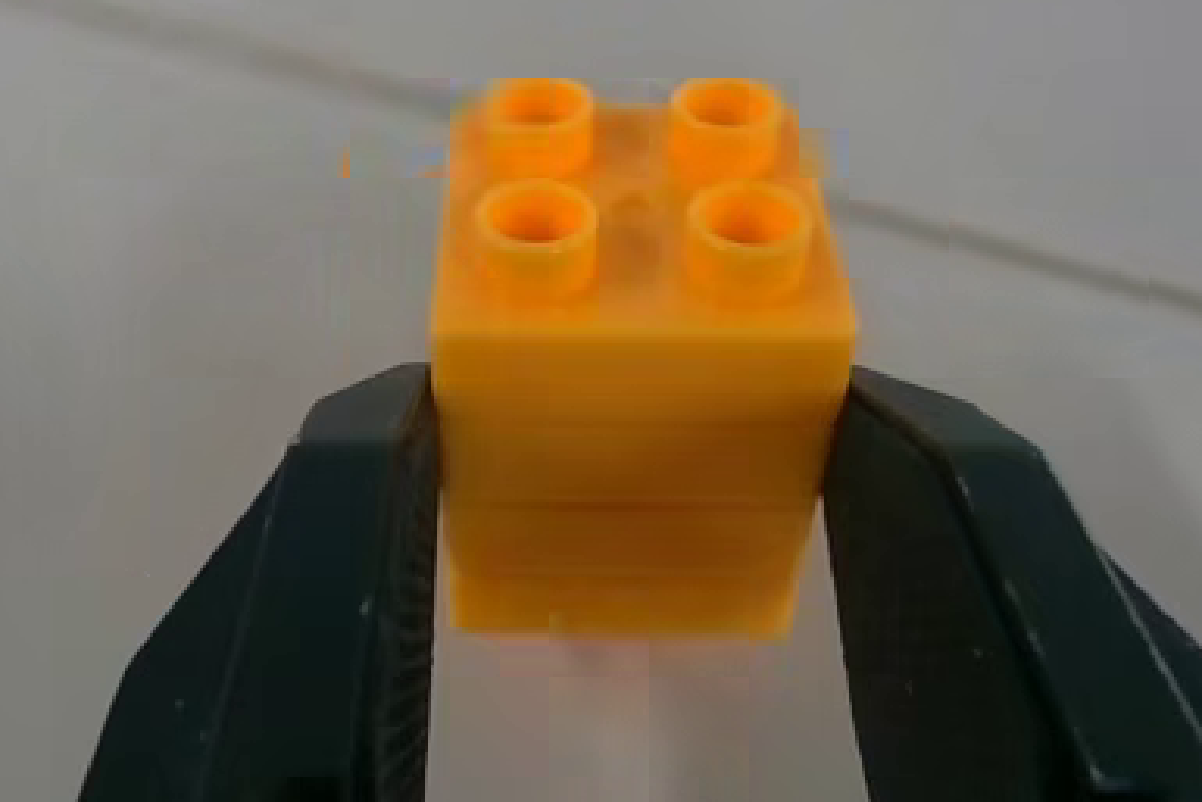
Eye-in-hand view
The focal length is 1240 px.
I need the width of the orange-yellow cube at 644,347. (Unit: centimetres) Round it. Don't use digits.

Three centimetres.

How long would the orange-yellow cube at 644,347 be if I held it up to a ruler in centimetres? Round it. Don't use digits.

Five centimetres.

